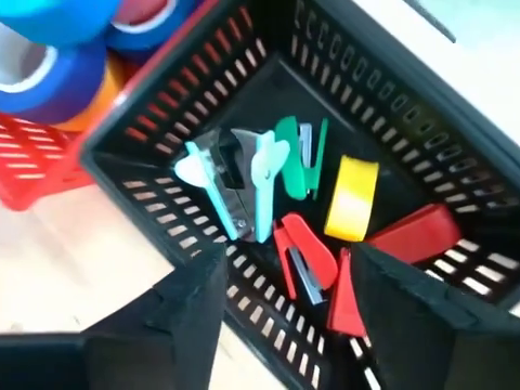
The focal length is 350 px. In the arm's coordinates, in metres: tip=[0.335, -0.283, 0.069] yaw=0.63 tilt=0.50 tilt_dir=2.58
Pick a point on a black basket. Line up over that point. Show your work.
Black basket: pixel (470, 206)
Spot straight below the gripper: (306, 246)
Error right in the picture ≈ 0.071 m
Error up in the picture ≈ 0.018 m
Picture right, in the arm's axes = (cos(yaw), sin(yaw)) = (cos(0.63), sin(0.63)) = (0.808, 0.589)
Picture up, in the arm's axes = (-sin(yaw), cos(yaw)) = (-0.589, 0.808)
Move = error right × picture right + error up × picture up = 0.071 × (0.808, 0.589) + 0.018 × (-0.589, 0.808) = (0.047, 0.056) m
New position = tip + move = (0.335, -0.283) + (0.047, 0.056) = (0.382, -0.227) m
Length of the move = √(0.047² + 0.056²) = 0.073 m
Lined up to begin with (within 0.02 m)? 0.073 ≥ 0.02, so no
